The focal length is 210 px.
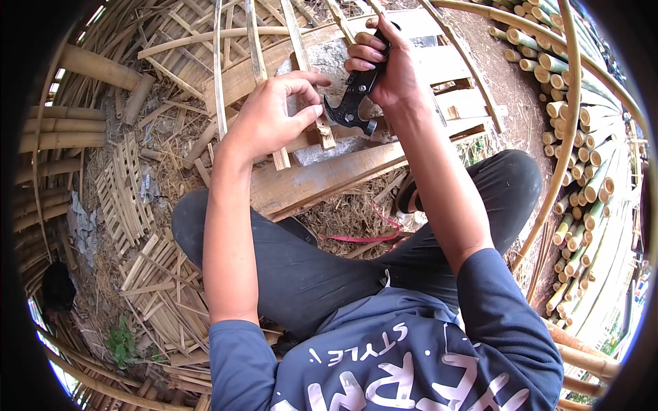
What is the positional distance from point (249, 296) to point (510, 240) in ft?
1.494

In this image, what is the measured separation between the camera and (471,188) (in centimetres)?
24.7

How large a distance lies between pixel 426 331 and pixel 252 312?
0.251 meters

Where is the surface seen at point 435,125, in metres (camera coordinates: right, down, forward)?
(0.126, -0.108, 0.226)

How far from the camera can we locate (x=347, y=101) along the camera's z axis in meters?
0.233

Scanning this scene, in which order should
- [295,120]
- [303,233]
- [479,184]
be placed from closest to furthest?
1. [295,120]
2. [479,184]
3. [303,233]

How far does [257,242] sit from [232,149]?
0.601 ft

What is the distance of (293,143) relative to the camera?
0.913ft

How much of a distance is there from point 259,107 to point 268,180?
8.27 inches

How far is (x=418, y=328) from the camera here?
0.239 m

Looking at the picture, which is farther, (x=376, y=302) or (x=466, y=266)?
(x=376, y=302)

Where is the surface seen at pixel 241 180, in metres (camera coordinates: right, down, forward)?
(-0.104, -0.035, 0.215)

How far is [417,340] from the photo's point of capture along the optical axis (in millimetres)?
215

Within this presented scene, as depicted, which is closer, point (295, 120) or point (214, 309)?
point (295, 120)

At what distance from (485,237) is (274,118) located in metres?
0.323

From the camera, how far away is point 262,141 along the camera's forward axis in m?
0.200

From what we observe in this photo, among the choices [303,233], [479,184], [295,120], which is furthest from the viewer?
[303,233]

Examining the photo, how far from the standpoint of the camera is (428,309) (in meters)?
0.306

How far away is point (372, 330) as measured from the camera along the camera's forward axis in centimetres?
29.4

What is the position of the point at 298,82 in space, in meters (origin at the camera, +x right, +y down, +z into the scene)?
(-0.041, -0.149, 0.207)

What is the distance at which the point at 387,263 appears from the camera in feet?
1.369

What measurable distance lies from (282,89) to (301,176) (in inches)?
8.03
